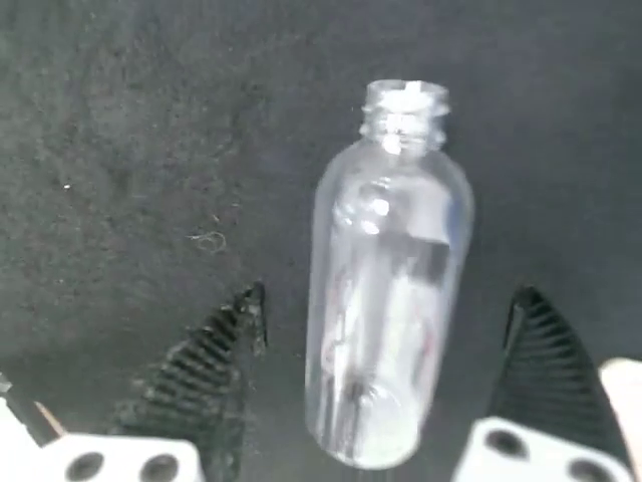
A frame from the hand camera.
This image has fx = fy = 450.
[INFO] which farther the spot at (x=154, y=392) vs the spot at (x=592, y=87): spot at (x=592, y=87)
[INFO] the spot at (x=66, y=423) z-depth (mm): 189
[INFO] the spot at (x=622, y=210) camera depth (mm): 141
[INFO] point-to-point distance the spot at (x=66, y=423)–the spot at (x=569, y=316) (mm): 200
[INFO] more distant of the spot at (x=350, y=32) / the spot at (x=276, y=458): spot at (x=276, y=458)
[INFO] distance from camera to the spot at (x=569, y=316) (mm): 158
